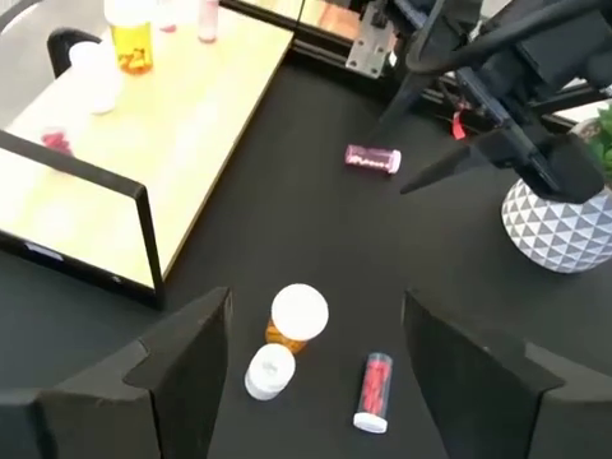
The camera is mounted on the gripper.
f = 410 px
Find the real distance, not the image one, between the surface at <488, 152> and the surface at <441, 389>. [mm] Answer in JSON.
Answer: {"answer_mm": 221}
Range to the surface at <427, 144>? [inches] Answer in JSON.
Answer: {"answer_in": 22.3}
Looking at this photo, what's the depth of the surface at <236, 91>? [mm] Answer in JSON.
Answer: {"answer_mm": 474}
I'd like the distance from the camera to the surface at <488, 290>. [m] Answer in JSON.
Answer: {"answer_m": 0.463}
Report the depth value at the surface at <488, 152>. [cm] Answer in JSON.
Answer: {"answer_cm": 27.1}
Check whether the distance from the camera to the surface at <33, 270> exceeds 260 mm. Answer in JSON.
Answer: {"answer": true}
